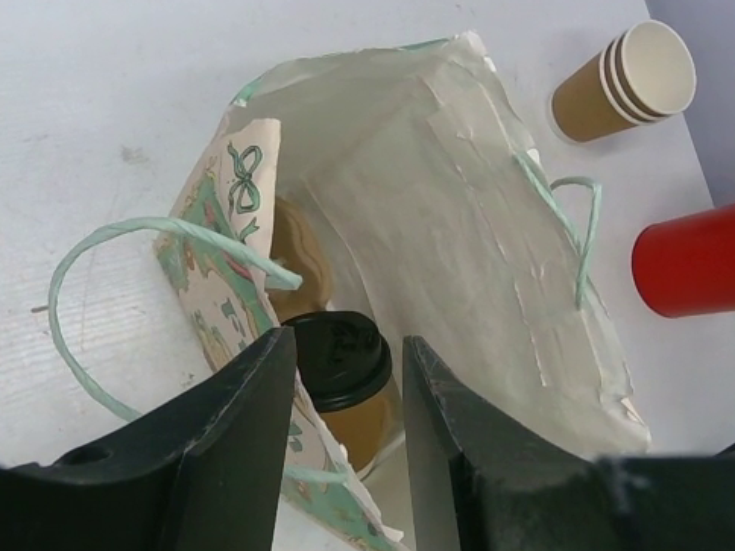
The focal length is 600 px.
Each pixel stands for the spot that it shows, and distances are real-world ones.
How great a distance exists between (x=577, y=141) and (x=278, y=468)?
585 mm

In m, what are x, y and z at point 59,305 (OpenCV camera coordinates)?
(-0.215, 0.021, 0.414)

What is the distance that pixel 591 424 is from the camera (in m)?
0.28

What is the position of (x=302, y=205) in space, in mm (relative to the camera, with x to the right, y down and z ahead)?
(-49, -53, 452)

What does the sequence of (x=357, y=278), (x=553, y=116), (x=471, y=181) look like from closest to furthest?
(x=471, y=181), (x=357, y=278), (x=553, y=116)

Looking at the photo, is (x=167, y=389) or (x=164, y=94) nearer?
(x=167, y=389)

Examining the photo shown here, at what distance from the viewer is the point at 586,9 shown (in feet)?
2.19

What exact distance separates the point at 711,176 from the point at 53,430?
0.77 m

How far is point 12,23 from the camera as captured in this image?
1.398ft

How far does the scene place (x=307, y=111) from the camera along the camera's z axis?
0.28 meters

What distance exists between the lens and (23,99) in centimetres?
42.3

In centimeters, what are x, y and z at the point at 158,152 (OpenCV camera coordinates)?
(-16.0, -9.4, 45.6)

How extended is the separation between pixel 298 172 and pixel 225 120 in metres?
0.18

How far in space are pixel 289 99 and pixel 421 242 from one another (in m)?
0.14

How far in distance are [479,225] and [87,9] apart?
1.150 ft

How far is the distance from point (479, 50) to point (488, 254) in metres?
0.10

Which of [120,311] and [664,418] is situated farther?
[664,418]

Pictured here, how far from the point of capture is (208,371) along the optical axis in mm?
448

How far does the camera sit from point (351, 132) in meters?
0.34

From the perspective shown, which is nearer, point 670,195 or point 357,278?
point 357,278

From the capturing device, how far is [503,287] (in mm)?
314

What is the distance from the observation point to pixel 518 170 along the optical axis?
268 millimetres

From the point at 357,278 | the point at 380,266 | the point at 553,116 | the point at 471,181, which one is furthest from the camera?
the point at 553,116
